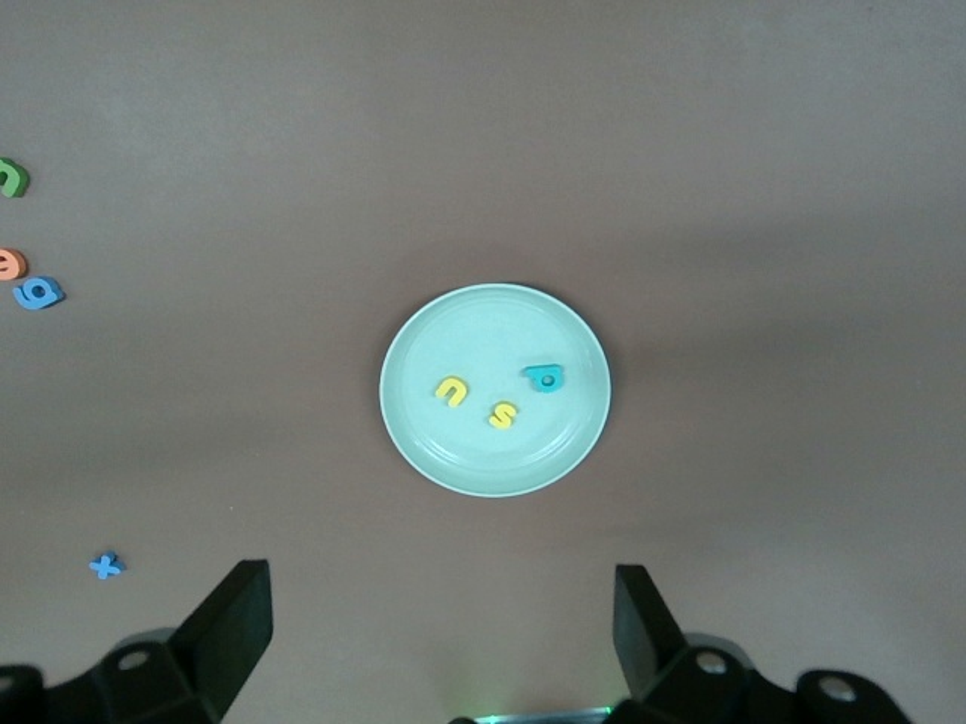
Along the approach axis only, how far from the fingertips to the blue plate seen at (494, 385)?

Roughly 36.0 centimeters.

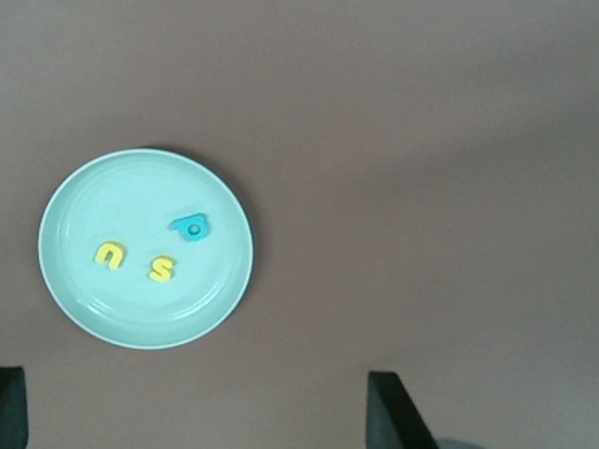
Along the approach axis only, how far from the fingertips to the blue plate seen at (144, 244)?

Roughly 39.2 centimeters.

